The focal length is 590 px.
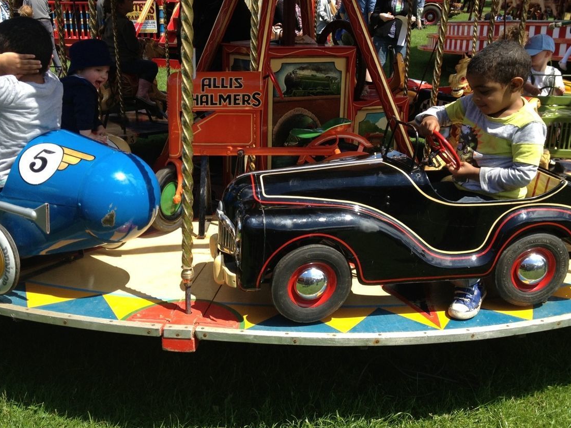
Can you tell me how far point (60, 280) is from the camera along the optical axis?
317cm

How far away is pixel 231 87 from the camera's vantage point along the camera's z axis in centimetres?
333

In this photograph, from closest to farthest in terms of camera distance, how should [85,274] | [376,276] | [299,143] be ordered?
[376,276] < [85,274] < [299,143]

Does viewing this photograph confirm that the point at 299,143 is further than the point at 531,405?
Yes

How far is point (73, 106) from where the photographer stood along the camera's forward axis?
342cm

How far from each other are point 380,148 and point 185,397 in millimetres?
1632

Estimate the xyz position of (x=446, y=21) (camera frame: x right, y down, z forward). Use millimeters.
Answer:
(953, -1139, 3471)

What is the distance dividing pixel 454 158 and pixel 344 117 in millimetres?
1981

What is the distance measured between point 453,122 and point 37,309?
7.63ft

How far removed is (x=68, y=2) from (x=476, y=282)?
41.9 ft

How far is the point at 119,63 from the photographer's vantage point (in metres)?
5.76

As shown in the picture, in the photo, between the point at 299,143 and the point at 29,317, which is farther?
the point at 299,143

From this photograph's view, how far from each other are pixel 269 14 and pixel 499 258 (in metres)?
2.25

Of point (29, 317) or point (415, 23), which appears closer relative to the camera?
point (29, 317)

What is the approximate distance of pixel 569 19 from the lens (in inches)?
581

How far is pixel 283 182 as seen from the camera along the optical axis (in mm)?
2857

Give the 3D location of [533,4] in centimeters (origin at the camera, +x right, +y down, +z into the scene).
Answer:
(688, -583, 1636)

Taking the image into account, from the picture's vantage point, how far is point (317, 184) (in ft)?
9.33

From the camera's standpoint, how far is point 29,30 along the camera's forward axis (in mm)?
2833

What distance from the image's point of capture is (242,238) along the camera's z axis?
2600 mm

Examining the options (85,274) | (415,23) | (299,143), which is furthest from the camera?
(415,23)

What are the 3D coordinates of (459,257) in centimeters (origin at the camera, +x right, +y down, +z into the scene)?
(84, 21, 285)

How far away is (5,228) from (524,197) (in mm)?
2573
